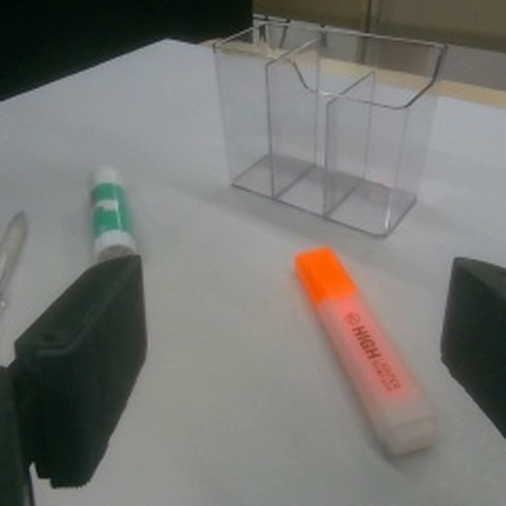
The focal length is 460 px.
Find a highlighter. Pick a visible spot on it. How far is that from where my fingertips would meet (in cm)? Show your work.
Where the fingertips would meet: pixel (288, 279), depth ≈ 11.2 cm
Highlighter: pixel (388, 391), depth ≈ 19.0 cm
Ahead = object depth - fingertip depth = 19.0 - 11.2 = 7.8 cm
Right of the fingertips ≈ 4.8 cm
Down from the fingertips ≈ 5.1 cm
Straight-line distance = √(ahead² + right² + down²) = √(7.8² + 4.8² + 5.1²) = 10.5 cm
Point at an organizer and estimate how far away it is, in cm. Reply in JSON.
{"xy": [325, 98], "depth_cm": 25.4}
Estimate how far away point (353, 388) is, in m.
0.21
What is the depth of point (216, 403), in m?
0.21
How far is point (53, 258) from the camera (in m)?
0.30
